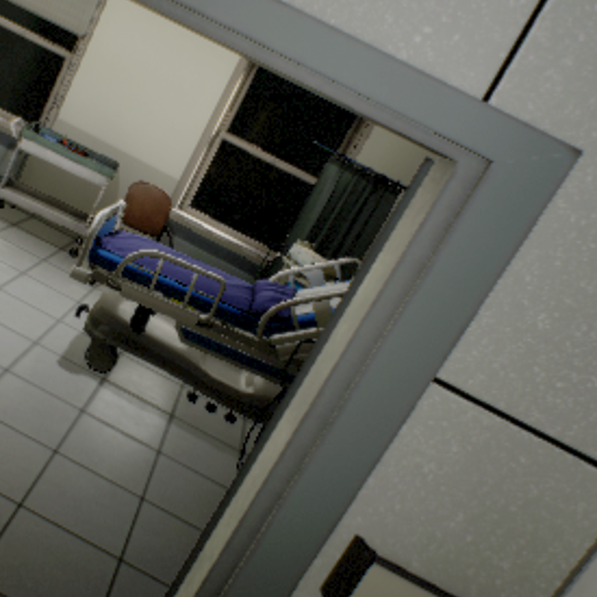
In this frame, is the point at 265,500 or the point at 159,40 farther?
the point at 159,40

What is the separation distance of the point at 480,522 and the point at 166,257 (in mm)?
2666

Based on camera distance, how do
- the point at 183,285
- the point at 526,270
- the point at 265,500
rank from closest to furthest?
the point at 526,270 < the point at 265,500 < the point at 183,285

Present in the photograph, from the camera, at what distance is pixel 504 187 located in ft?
5.24

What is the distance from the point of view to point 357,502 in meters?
1.82

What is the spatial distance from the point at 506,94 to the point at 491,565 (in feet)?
3.71

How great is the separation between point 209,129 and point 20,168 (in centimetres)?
187

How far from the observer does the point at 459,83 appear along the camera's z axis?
1.57 m

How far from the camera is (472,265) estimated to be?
1639 mm

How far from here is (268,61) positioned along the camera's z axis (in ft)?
5.01

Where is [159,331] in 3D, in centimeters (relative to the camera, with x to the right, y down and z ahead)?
(-95, 21, 459)

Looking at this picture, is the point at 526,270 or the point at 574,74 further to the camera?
the point at 526,270

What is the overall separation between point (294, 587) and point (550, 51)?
1394 millimetres

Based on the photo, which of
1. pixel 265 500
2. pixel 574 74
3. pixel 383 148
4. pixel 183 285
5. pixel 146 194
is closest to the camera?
pixel 574 74

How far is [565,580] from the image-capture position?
1.88m

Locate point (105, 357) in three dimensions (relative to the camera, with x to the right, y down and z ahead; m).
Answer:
(-1.26, 0.37, 4.33)

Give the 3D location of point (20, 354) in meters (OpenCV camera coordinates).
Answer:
(-1.72, 0.35, 4.05)

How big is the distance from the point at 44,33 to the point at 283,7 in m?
5.72

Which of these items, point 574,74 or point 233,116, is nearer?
point 574,74

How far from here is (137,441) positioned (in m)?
3.93

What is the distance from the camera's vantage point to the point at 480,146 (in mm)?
1571

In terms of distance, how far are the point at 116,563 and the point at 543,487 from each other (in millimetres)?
1908

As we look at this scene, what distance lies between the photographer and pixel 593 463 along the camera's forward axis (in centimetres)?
180
